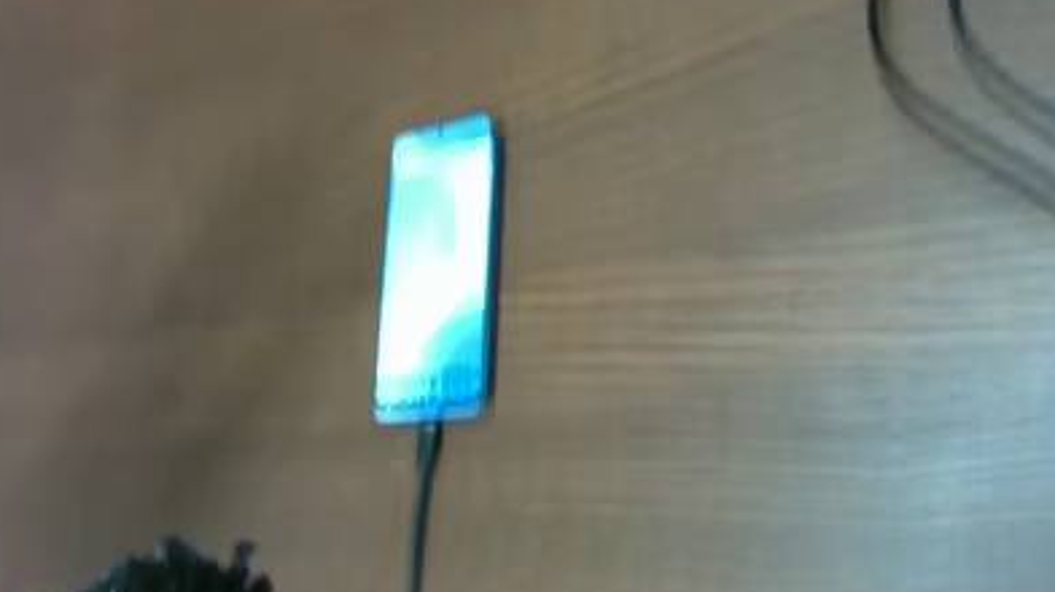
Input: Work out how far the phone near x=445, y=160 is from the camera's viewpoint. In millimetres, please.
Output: 495 millimetres.
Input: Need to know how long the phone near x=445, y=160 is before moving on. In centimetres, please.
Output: 16.9 centimetres.
